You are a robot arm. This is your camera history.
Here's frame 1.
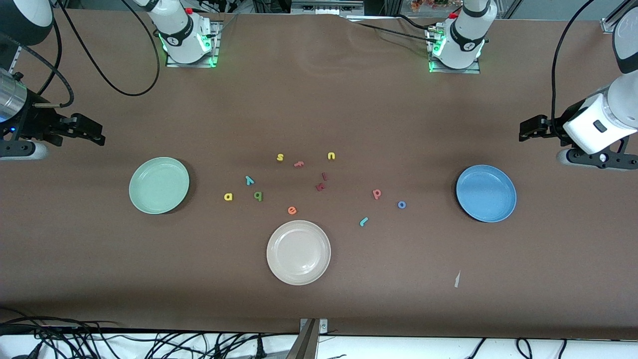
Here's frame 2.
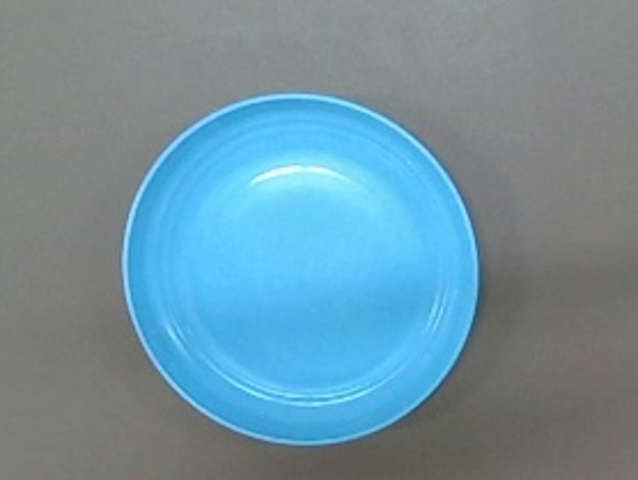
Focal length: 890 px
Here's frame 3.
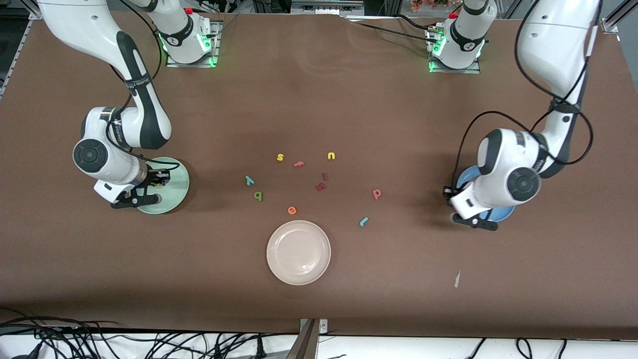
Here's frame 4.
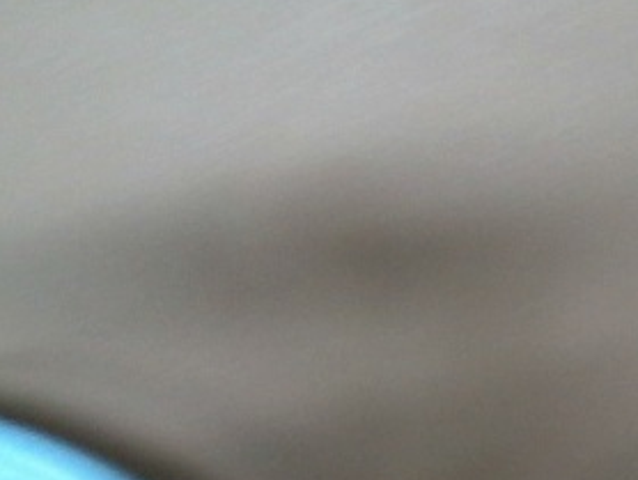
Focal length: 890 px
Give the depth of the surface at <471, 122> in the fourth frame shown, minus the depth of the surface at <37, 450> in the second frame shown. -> -35.8 cm
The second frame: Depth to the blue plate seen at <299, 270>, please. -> approximately 52.1 cm
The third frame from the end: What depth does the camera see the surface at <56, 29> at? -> approximately 52.1 cm
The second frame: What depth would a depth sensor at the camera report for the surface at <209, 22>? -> approximately 51.3 cm
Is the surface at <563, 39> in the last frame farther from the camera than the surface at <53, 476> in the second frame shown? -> no
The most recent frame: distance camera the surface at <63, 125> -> approximately 20.0 cm
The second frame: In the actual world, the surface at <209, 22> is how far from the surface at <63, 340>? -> approximately 20.3 cm
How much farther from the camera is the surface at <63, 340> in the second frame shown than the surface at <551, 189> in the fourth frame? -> 34.7 cm
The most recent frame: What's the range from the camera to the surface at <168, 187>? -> approximately 20.0 cm
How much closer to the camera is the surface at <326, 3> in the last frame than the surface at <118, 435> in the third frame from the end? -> 35.3 cm
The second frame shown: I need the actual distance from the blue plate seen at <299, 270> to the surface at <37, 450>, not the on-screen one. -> approximately 20.0 cm
